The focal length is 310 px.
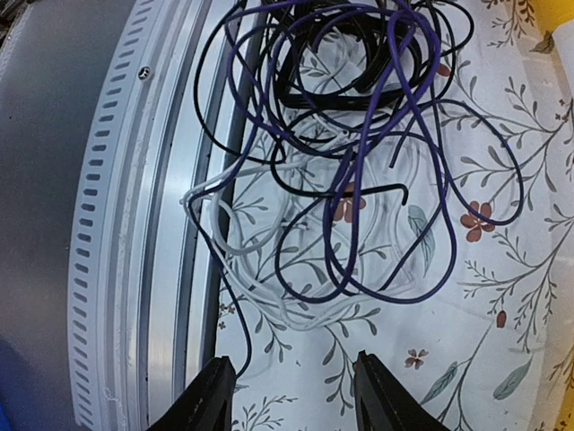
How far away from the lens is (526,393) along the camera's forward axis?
0.102m

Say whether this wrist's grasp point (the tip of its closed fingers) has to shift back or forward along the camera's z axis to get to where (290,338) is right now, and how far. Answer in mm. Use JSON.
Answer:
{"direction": "forward", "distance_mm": 47}

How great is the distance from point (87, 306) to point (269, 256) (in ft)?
0.477

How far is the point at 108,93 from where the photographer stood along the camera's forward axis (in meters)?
0.194

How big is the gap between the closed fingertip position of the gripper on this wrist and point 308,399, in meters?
0.058

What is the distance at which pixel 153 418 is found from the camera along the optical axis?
0.158m

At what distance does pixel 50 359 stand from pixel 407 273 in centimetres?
29.0

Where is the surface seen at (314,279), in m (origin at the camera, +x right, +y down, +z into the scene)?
(0.012, 0.031, 0.140)

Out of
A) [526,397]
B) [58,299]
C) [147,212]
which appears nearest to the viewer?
[526,397]

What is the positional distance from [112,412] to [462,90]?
0.994 ft

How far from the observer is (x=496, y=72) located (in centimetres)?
12.3

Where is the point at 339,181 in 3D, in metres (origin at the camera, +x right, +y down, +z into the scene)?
(0.024, -0.015, 0.140)

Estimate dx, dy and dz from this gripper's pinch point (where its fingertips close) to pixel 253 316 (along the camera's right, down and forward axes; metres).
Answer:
(-0.019, -0.001, 0.053)

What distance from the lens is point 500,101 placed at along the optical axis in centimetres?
12.1

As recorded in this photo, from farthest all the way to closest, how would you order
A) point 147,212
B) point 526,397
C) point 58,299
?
point 58,299 > point 147,212 > point 526,397

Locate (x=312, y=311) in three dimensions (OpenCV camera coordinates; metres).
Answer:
(0.011, 0.046, 0.138)

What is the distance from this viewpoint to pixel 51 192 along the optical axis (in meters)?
0.205

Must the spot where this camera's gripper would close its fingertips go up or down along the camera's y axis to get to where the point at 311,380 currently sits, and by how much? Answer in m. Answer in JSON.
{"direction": "down", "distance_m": 0.029}

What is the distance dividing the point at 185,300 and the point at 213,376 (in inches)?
3.41

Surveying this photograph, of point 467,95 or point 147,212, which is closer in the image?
point 467,95

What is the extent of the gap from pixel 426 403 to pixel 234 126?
17.4cm

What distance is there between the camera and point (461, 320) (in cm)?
11.8

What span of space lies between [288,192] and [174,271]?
0.255 feet

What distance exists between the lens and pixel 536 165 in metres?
0.114

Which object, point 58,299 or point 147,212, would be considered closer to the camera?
point 147,212

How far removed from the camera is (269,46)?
15.6cm
